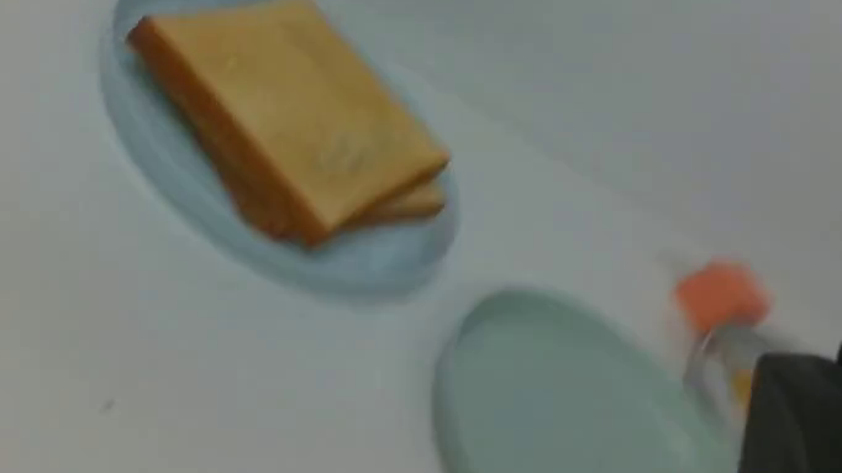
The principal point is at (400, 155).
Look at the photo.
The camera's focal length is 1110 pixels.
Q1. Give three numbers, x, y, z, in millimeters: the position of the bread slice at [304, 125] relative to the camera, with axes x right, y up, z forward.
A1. (-39, 12, 445)

